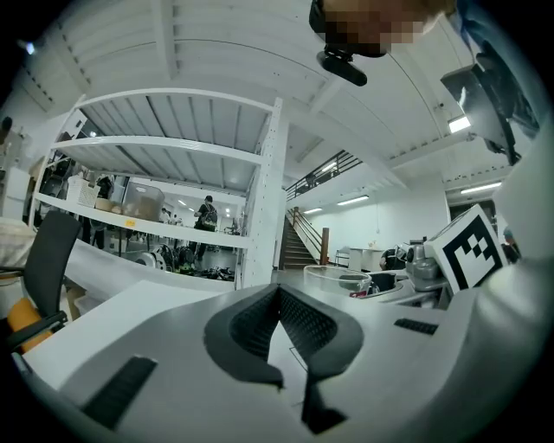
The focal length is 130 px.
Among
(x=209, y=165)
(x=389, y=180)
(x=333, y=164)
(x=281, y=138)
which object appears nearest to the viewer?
(x=209, y=165)

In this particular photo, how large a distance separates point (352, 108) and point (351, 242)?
12.187 ft

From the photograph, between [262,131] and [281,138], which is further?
[281,138]

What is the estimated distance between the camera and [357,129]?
64.91 inches

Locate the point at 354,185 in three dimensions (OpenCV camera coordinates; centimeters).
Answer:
(221.7, -101.0, 336.5)

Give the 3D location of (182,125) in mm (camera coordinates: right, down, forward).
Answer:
(-801, -804, 815)

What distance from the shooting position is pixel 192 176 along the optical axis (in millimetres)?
902

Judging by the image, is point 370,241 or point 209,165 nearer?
point 209,165

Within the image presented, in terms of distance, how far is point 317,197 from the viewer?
4408 millimetres

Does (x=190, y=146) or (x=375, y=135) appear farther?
(x=375, y=135)

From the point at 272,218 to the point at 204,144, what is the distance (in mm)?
714

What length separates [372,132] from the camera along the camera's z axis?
1614 millimetres

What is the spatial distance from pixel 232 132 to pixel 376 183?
379.4cm

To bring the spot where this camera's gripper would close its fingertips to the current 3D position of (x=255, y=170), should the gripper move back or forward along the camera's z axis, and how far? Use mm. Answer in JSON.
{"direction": "forward", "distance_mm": 635}

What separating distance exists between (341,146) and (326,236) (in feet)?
8.313

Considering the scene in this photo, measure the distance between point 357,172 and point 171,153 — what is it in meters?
3.506

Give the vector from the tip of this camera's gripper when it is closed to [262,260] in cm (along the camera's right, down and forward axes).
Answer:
(-12.2, 26.0, 90.1)

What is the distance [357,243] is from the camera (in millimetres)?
3698

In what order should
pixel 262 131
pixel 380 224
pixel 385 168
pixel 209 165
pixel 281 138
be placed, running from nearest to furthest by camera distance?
pixel 209 165, pixel 262 131, pixel 281 138, pixel 385 168, pixel 380 224

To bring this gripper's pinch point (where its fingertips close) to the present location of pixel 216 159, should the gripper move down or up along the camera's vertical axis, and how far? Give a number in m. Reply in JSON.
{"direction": "up", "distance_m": 0.402}

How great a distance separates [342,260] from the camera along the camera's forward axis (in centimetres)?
406.9

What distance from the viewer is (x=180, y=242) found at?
3503 mm

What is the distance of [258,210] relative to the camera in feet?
1.938

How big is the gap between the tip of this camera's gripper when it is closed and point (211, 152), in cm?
66.2

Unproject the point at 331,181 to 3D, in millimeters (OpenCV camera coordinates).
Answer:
(1633, -1178, 3636)

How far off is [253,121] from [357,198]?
148.81 inches

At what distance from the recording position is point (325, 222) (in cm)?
494.7
